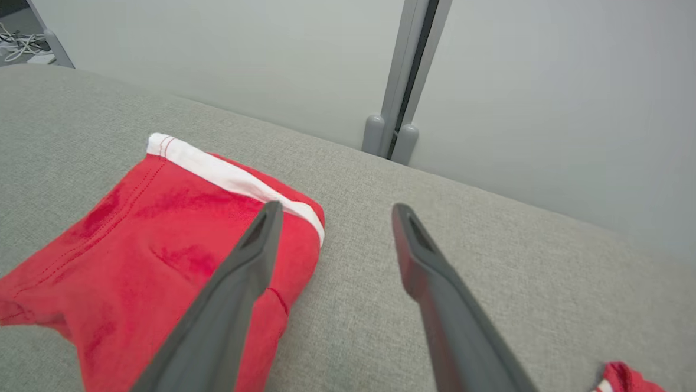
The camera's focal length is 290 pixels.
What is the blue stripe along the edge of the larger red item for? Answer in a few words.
The stripe is white, not blue.
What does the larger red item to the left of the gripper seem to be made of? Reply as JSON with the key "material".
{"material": "fabric"}
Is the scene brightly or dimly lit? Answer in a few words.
Brightly and evenly lit.
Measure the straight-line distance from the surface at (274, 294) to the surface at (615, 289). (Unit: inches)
The real-world distance between the surface at (274, 294) and the surface at (615, 289) is approximately 11.4 inches.
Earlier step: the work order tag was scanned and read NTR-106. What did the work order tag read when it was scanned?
The work order tag read NTR-106.
